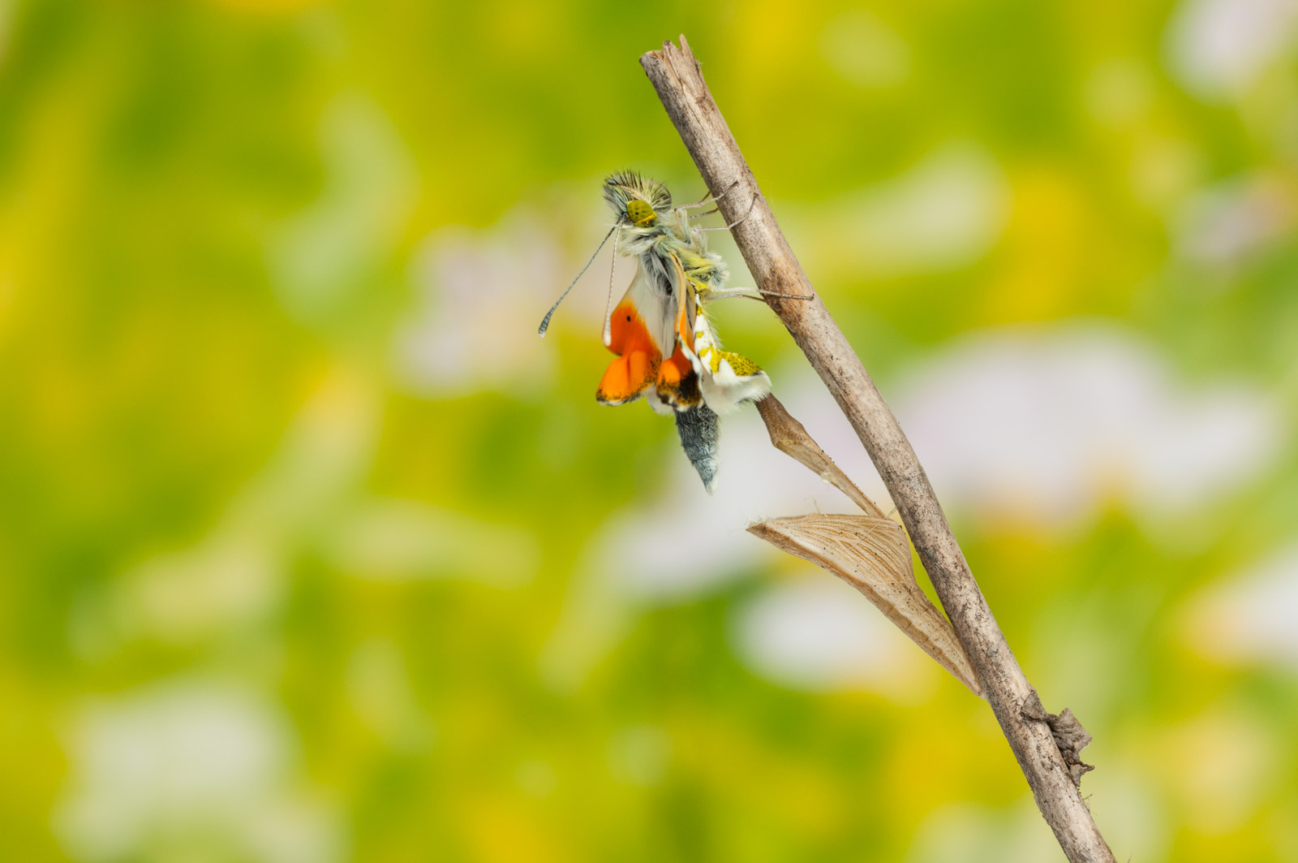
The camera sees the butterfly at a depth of 5.4 cm.
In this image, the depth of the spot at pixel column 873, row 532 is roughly 4.7 cm.
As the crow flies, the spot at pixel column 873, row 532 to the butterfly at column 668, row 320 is 1.6 cm.
